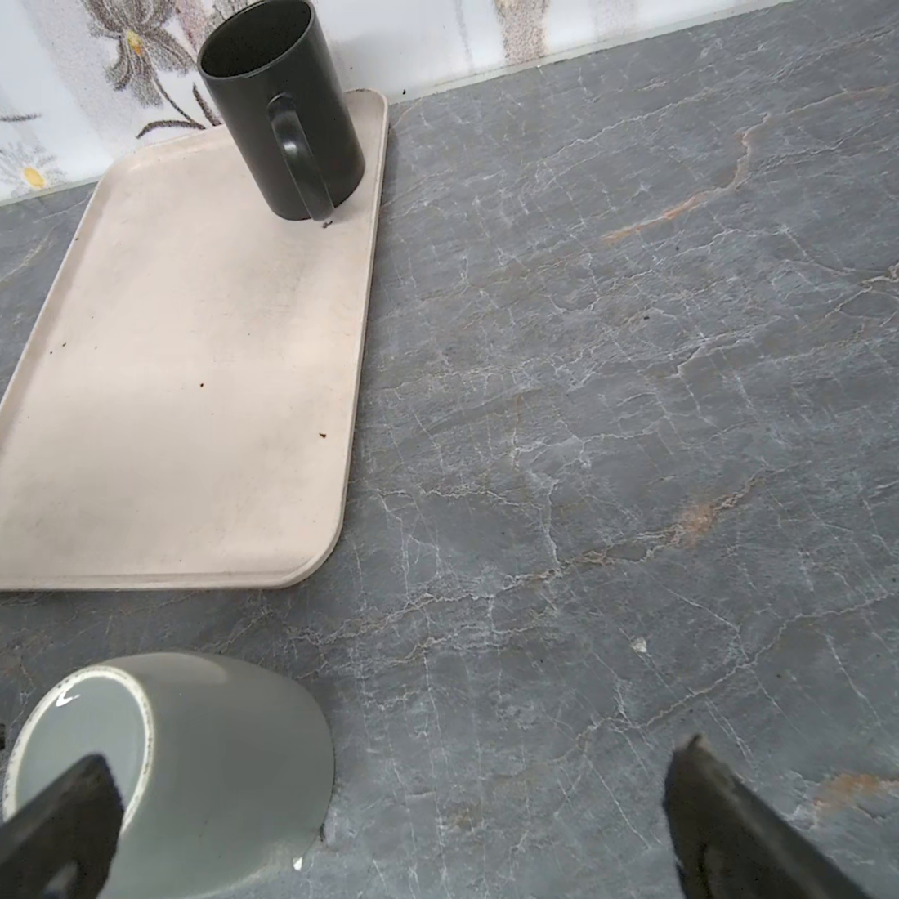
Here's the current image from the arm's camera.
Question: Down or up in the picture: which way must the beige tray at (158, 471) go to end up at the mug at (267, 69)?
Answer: up

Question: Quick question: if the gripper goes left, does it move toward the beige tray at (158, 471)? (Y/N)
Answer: Y

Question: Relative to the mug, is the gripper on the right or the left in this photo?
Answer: right

